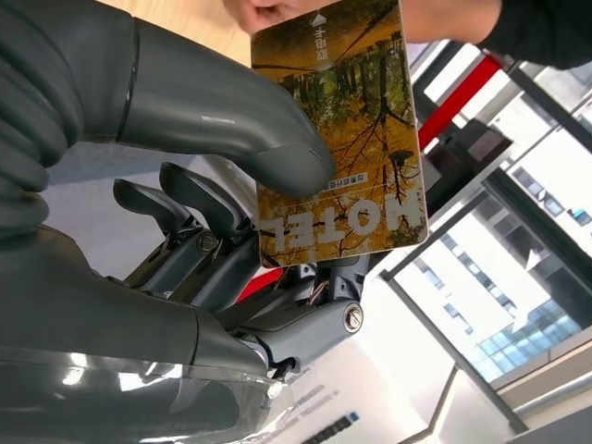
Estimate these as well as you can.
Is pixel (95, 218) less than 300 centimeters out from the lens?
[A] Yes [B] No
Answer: [A]
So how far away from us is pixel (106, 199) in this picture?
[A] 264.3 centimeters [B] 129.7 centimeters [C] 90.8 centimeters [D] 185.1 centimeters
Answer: [D]
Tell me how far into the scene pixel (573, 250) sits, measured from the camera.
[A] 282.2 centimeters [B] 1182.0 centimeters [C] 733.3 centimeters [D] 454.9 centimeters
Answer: [A]
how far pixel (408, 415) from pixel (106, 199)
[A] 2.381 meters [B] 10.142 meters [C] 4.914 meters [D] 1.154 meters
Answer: [A]
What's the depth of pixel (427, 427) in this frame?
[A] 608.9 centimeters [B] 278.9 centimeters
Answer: [B]
